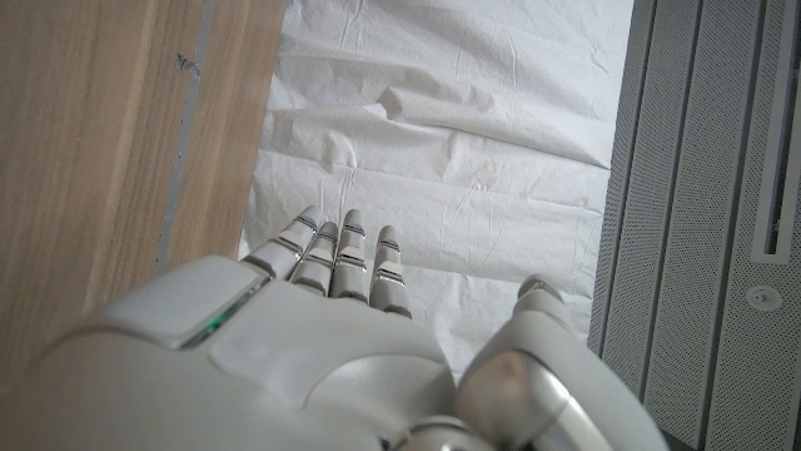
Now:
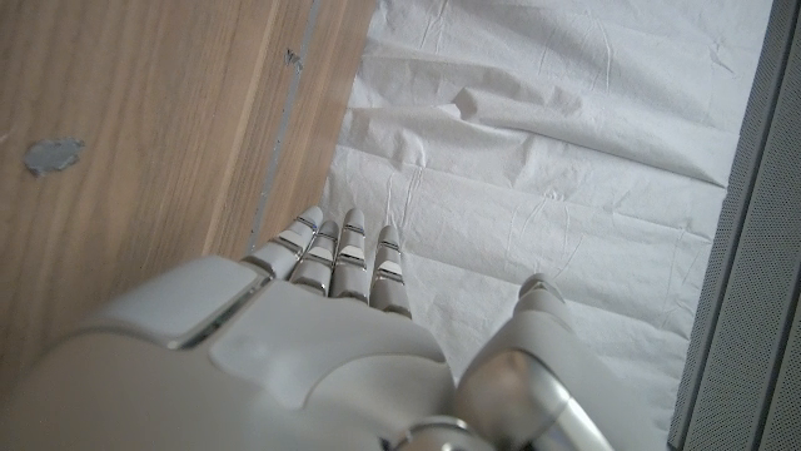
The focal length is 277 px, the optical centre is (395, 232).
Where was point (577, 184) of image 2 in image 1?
[496, 175]
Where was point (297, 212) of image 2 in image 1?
[217, 228]
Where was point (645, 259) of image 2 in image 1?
[555, 236]
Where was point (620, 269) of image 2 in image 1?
[536, 247]
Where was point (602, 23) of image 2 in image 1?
[506, 26]
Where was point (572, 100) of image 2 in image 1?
[486, 98]
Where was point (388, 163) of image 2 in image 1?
[318, 166]
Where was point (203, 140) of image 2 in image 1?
[67, 170]
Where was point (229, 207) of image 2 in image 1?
[120, 239]
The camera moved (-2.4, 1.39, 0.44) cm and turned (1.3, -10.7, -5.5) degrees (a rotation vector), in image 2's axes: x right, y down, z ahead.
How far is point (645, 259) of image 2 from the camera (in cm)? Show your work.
Same point in image 1: (555, 236)
Lens distortion: small
With the camera's turn undone = (555, 236) rotated by (-1.3, 10.7, 5.5) degrees = (632, 264)
Disparity in x = 632 - 645 = -13 px
Pixels from centre = 632 - 395 = 237 px
Depth = (focal length * move right - pixels from centre * move ahead) / disparity = (277 * (-2.4) - 237 * 0.44) / (-13) = (-664.8 - 104.28) / (-13) = -769.08 / (-13) = 59.2 cm
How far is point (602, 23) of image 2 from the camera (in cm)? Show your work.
Same point in image 1: (506, 26)
Lens distortion: small, but non-square pixels can throw off triangulation
Depth ~ 57.2 cm
